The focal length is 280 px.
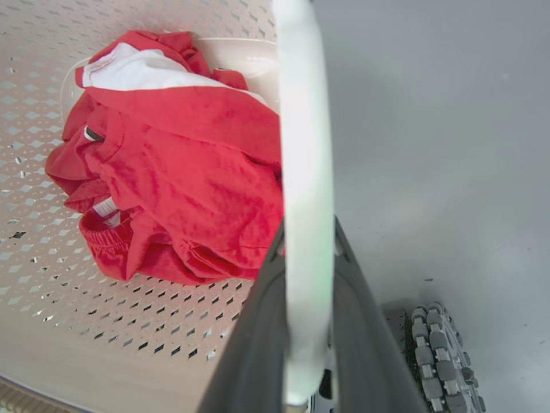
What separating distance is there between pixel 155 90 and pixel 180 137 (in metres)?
0.04

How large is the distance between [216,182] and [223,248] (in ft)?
0.16

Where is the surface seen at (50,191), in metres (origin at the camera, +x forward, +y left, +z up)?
(0.309, 0.230, 0.015)

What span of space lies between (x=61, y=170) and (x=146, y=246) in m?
0.12

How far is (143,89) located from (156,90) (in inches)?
0.42

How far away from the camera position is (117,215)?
268 millimetres

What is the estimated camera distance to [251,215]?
0.22 meters

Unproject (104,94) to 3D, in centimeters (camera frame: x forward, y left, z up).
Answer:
(22.3, 12.8, 8.4)

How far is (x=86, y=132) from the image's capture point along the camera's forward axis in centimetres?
26.3

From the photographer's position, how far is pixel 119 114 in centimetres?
23.7

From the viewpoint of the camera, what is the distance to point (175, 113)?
205 millimetres

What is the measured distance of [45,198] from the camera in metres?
0.31

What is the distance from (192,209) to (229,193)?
3.2cm

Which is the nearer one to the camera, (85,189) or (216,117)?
(216,117)

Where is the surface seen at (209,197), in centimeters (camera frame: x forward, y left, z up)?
(21.3, 4.7, 0.7)

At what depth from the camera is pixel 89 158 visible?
24.9 cm

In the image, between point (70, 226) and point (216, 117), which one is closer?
point (216, 117)

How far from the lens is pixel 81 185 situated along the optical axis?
284 millimetres

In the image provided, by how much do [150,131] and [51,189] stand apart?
162mm

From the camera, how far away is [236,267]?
9.38 inches
